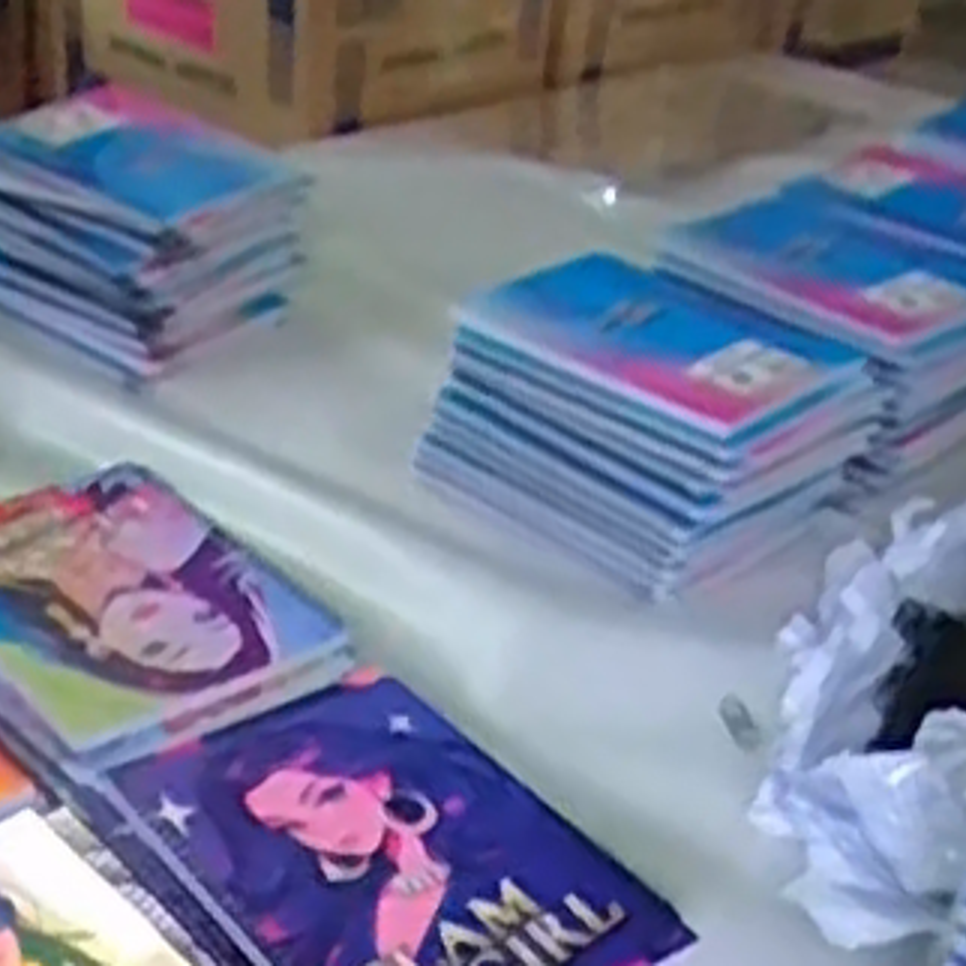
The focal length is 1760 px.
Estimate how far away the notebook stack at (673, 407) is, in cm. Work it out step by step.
Edge pixels: (451, 347), (836, 496)
Physical span ≈ 24.5 cm
Span in the image = √((836 − 451)² + (496 − 347)²) = 413 px
Distance = focal length × physical span / span in the image = 1760 × 24.5 / 413 = 104.4 cm
